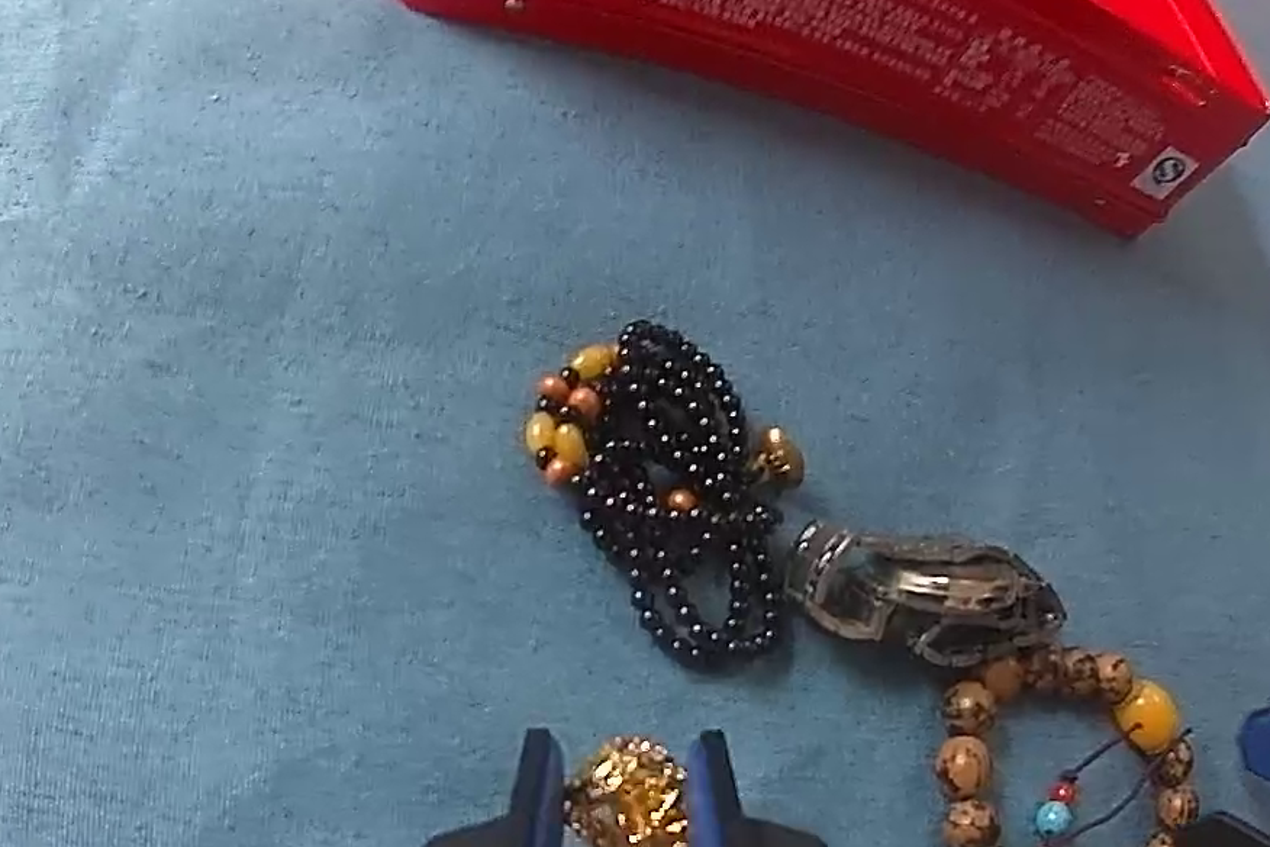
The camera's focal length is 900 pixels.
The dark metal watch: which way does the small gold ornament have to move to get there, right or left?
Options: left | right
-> right
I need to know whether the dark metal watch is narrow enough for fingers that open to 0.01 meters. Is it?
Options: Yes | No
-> No
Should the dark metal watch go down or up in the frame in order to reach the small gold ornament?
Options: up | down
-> down
